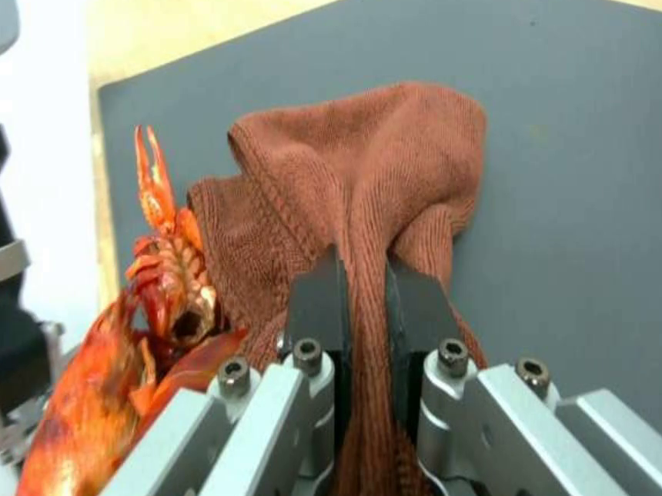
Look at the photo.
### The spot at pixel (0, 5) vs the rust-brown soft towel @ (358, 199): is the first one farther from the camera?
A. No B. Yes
B

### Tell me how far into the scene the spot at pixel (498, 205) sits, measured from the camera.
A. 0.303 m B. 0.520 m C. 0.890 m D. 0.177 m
D

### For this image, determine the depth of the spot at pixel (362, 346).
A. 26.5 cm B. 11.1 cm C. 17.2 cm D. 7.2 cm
B

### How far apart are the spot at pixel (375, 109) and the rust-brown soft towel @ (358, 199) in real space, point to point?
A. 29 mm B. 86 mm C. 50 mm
C

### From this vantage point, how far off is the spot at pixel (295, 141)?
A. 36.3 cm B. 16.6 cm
B

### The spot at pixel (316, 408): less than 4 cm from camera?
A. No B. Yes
A

